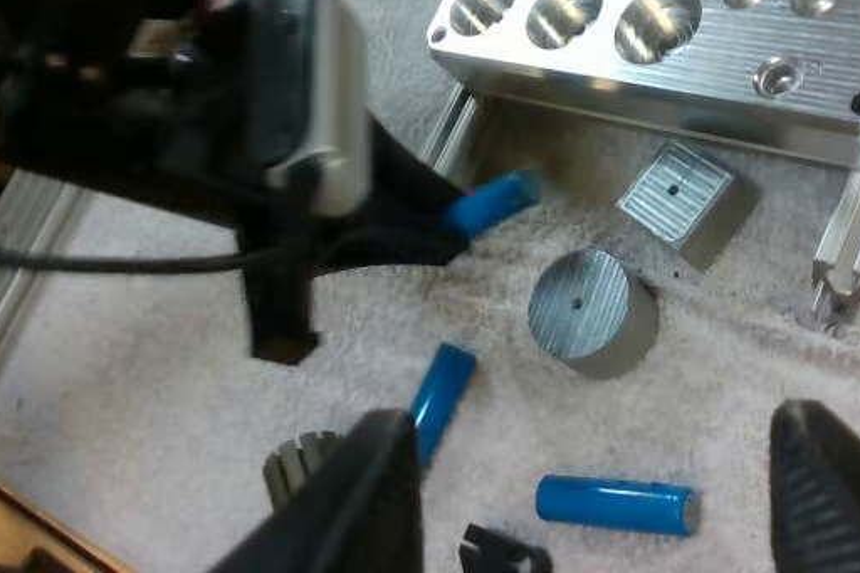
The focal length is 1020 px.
[request] What's the blue cylinder at <587, 501>'s width (meters)?
[reply] approximately 0.017 metres
[request] how big is the blue cylinder at <587, 501> lengthwise
[meters]
[reply] approximately 0.066 metres
[request] How far from the camera would you say the blue cylinder at <587, 501> is (meters)?
[reply] approximately 0.405 metres
